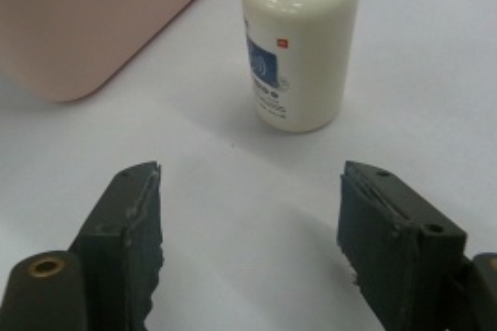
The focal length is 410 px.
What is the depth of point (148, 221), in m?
0.083
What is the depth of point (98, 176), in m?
0.147
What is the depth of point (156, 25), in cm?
16.9
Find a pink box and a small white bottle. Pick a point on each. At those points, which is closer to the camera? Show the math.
Pink box: at (45, 10), depth ~ 12.9 cm
Small white bottle: at (301, 34), depth ~ 10.3 cm
Comparison: 10.3 < 12.9
Closer to the camera: small white bottle
